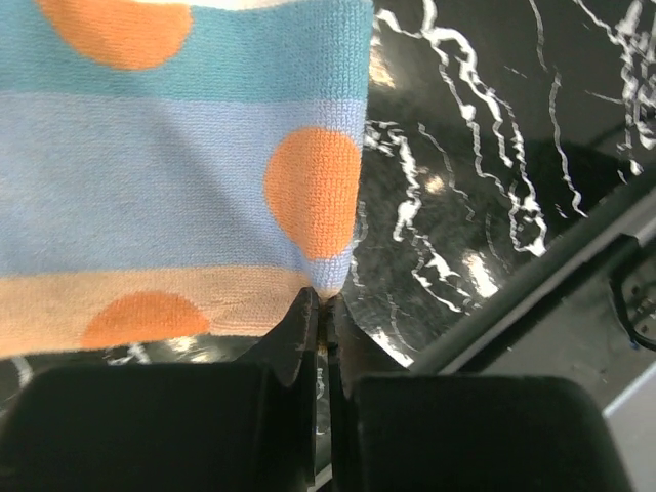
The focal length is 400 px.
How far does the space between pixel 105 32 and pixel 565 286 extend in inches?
10.99

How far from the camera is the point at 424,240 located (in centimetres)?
20.8

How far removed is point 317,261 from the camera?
0.446ft

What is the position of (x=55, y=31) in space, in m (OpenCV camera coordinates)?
(-0.088, -0.070, 0.127)

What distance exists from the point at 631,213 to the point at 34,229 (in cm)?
32.9

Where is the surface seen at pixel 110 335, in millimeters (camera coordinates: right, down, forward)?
(-86, 34, 156)

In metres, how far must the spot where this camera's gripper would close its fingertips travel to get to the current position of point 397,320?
0.079

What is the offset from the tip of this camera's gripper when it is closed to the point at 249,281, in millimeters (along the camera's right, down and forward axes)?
(-29, -7, 6)

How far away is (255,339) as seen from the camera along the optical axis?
189 mm

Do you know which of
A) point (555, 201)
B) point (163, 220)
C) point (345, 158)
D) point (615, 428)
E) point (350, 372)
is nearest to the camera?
point (350, 372)

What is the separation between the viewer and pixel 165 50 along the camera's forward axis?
5.26 inches

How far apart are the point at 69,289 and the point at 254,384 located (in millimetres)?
149

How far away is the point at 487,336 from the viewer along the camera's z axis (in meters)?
0.248

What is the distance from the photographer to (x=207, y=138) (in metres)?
0.143

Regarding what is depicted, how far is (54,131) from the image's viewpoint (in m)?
0.136

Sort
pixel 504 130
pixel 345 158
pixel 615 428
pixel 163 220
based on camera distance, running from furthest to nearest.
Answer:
pixel 615 428 → pixel 504 130 → pixel 163 220 → pixel 345 158

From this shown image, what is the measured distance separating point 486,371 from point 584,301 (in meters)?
0.085

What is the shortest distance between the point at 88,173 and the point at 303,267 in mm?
84

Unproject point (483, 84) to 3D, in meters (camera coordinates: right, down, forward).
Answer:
(0.075, -0.081, 0.194)

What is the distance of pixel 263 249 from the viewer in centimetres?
15.3

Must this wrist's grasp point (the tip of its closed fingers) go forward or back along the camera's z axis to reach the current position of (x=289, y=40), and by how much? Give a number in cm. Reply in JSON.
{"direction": "back", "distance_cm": 2.3}

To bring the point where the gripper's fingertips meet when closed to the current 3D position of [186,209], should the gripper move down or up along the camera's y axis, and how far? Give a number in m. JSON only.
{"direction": "up", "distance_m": 0.034}

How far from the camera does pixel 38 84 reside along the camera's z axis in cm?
13.1

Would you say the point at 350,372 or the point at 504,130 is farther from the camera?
the point at 504,130

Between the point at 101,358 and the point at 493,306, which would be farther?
the point at 493,306
